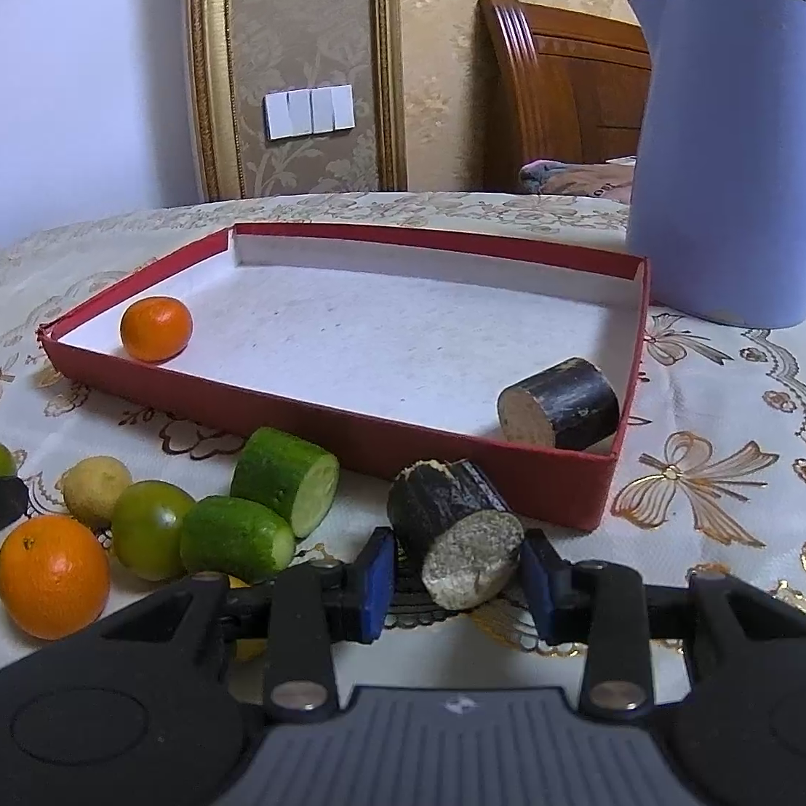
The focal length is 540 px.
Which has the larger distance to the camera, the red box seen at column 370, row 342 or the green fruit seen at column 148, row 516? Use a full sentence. Between the red box seen at column 370, row 342 and the green fruit seen at column 148, row 516, the one lying at greater depth is the red box.
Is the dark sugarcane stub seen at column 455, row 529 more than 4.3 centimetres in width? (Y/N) N
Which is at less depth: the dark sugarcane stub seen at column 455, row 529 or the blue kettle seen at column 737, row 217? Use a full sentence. Of the dark sugarcane stub seen at column 455, row 529 and the blue kettle seen at column 737, row 217, the camera is closer to the dark sugarcane stub.
